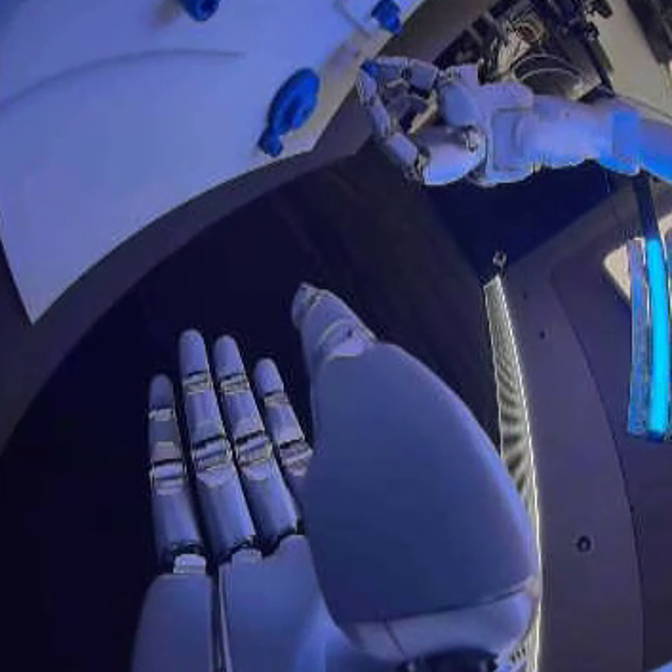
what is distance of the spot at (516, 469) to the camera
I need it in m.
1.427 m.
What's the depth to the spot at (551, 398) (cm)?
151.6 cm.
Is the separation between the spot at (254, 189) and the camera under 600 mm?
Yes.
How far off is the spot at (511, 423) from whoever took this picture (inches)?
61.9 in.
